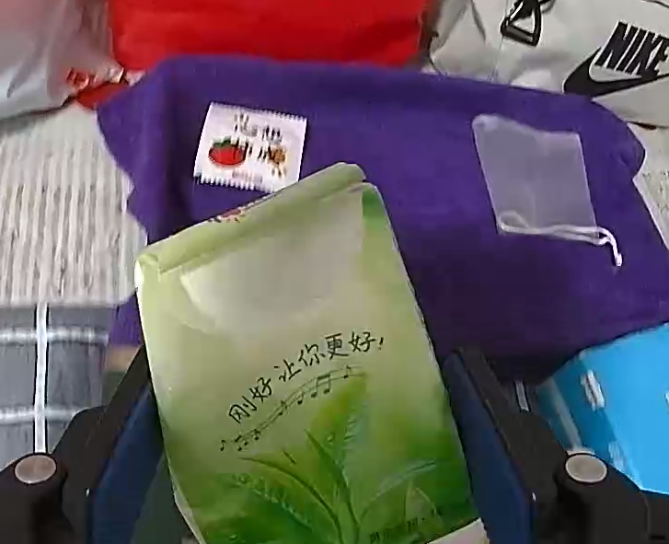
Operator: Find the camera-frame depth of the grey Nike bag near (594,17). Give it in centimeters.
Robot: 37.3 cm
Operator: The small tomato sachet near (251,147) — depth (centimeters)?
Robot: 33.8 cm
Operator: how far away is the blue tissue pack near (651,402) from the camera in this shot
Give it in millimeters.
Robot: 251 mm
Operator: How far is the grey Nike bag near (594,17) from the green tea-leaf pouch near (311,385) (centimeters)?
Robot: 40.3 cm
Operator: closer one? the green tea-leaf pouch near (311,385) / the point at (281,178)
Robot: The green tea-leaf pouch near (311,385)
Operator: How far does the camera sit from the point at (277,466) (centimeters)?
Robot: 9.7 cm
